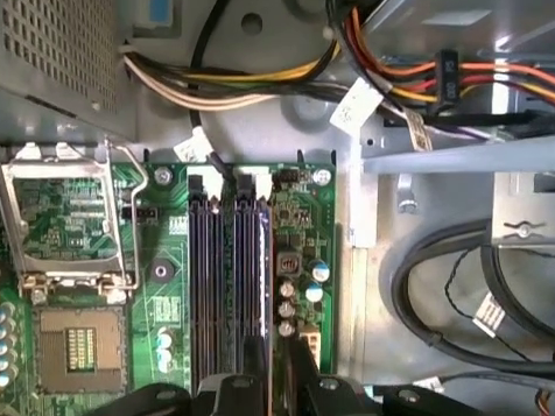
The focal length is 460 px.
Estimate the true distance between the spot at pixel <82, 51> and the spot at pixel <8, 185>. Answer in cm. Roughly is fine. Leave out the unit. -> 8
I'm trying to figure out if the spot at pixel <8, 185> or the spot at pixel <289, 362> is closer to the camera. Which? -> spot at pixel <289, 362>
The spot at pixel <483, 160> or the spot at pixel <183, 141>, farther from camera? -> spot at pixel <183, 141>
At what distance from the camera does the spot at pixel <82, 51> appear in cm? Roughly is fine. Leave out the unit. -> 13
What's the depth to the spot at pixel <196, 7> in cm? Roughly is fine. Leave out the unit. -> 21
What depth would a depth sensor at the camera report for the spot at pixel <39, 261> in cm? Roughly is fine. Leave out the unit. -> 19
Give an estimate of the distance between the spot at pixel <196, 7> and the spot at pixel <183, 141>. Answer in cm. Roughly is fine. Leave out the unit. -> 6
